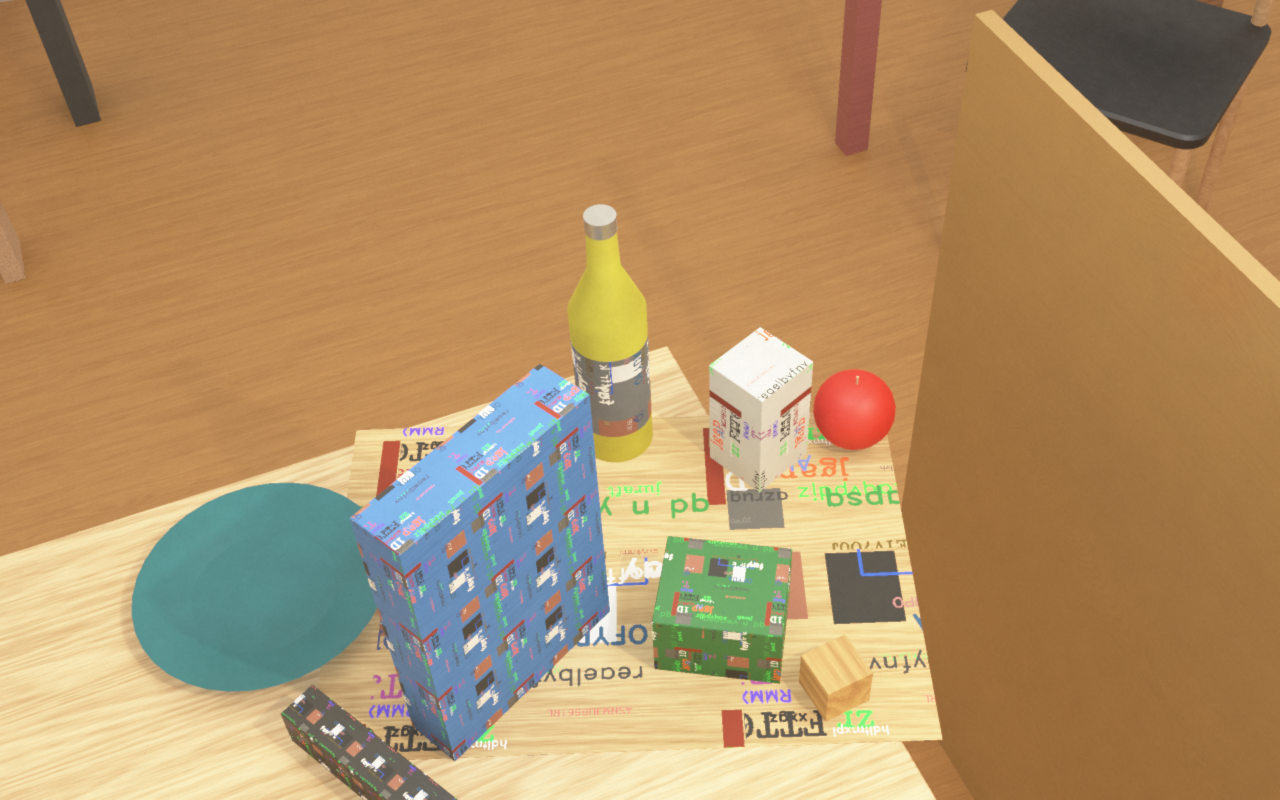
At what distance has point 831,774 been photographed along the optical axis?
125.4 centimetres

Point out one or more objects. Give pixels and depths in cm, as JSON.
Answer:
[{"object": "box", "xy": [489, 558], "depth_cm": 115.4}]

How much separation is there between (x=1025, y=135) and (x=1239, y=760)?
652 mm

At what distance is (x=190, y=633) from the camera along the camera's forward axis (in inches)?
53.99

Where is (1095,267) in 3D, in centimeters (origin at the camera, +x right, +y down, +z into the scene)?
(44.0, -12.8, 140.0)

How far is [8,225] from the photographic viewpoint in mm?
2997

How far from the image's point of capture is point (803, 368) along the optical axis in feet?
4.573

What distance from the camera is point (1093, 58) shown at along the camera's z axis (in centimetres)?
259.9

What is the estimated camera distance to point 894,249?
9.710ft

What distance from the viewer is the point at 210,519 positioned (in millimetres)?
1453

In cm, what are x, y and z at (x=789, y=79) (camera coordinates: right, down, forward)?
(34.8, -74.6, 337.3)

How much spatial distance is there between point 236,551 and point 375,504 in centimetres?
41.4

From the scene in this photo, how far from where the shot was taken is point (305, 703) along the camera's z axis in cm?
126.8

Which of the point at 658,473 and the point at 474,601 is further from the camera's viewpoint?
the point at 658,473

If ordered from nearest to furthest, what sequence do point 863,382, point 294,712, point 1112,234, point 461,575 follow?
point 461,575
point 294,712
point 1112,234
point 863,382

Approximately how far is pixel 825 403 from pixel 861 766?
14.78 inches

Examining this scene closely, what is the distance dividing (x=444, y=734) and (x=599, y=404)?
366mm

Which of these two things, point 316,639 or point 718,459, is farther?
point 718,459
